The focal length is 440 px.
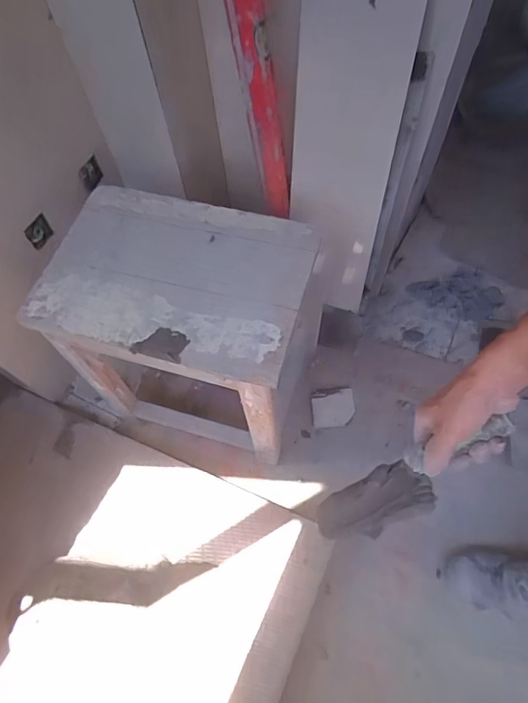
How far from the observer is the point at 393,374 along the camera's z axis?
3.161 feet

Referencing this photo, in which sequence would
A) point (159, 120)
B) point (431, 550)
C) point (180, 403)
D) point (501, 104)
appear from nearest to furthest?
point (159, 120), point (431, 550), point (180, 403), point (501, 104)

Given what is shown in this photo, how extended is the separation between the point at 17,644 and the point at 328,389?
0.70m

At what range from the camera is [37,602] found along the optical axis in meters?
0.74

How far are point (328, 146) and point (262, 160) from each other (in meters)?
0.46

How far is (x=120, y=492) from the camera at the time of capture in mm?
840

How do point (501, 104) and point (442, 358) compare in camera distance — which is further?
point (501, 104)

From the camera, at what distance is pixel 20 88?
67.5 centimetres

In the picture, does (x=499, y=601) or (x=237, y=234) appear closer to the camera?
(x=237, y=234)

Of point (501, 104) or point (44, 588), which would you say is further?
point (501, 104)

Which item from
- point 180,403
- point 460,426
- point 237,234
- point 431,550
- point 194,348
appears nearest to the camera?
point 460,426

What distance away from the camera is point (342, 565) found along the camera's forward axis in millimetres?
795

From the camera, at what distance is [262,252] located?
23.99 inches

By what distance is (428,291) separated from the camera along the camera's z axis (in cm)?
104.9

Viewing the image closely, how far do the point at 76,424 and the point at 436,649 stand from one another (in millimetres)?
770

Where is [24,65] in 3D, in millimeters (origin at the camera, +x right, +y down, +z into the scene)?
(-355, -424, 656)

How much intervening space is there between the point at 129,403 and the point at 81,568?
0.29 m

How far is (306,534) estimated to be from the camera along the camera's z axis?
755 millimetres

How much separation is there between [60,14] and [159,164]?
24.7 centimetres

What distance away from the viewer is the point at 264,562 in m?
0.75

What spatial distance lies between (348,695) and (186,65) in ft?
3.35

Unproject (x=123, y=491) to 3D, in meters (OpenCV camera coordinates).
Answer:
(-0.267, 0.266, 0.840)

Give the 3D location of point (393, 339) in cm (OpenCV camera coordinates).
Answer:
(29.5, -2.7, 100.6)
